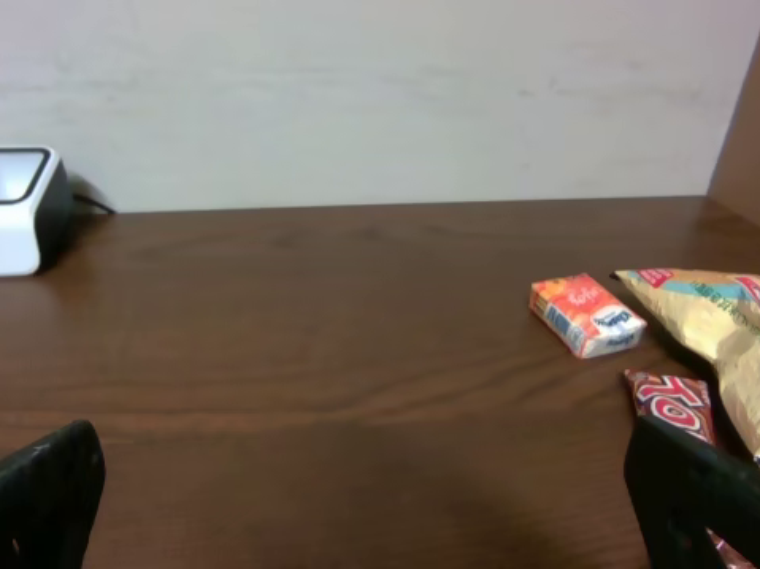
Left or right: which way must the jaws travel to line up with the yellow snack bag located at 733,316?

Looks like right.

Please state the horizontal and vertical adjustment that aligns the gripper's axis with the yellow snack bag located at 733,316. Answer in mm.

The gripper should go 257 mm right and 96 mm down.

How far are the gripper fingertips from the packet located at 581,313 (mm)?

350 mm, roughly.

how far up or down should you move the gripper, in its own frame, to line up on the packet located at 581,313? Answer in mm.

The up/down move of the end effector in its own frame that lines it up with the packet located at 581,313 is 116 mm down.

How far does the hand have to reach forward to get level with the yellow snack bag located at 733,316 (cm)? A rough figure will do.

Still 24 cm.

